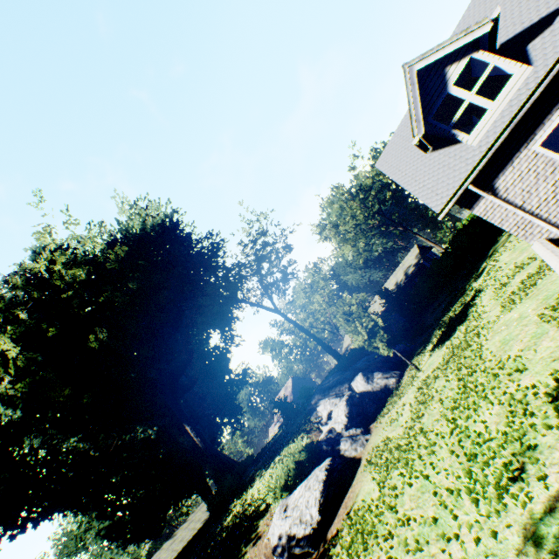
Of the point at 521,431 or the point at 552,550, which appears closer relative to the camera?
the point at 552,550

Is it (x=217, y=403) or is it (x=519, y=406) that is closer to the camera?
(x=519, y=406)

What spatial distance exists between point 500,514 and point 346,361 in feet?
56.8

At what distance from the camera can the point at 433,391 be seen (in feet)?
31.9

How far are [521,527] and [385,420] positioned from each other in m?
9.52

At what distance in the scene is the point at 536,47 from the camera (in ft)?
25.3

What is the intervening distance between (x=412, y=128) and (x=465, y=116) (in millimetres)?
8084

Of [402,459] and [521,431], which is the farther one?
[402,459]

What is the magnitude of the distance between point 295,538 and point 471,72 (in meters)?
16.7

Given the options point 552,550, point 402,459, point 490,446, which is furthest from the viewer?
point 402,459

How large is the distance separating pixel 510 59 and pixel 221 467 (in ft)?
88.5

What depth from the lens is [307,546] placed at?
341 inches

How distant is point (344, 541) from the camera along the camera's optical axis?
7348 mm

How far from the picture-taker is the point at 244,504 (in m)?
14.0

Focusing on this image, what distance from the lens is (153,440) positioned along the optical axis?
29.5 m

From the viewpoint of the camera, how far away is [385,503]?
684cm

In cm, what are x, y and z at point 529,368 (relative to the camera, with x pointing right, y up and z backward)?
(512, -181, -572)

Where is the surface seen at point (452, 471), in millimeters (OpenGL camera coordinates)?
(3385, -3762, -5484)

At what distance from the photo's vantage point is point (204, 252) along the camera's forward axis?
92.8 feet

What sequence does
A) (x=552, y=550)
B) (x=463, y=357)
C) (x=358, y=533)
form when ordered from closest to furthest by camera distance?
1. (x=552, y=550)
2. (x=358, y=533)
3. (x=463, y=357)

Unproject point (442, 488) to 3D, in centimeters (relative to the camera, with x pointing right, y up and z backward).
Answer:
(317, -408, -545)

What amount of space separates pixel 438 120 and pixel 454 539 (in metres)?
16.3

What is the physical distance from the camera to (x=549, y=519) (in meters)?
3.26
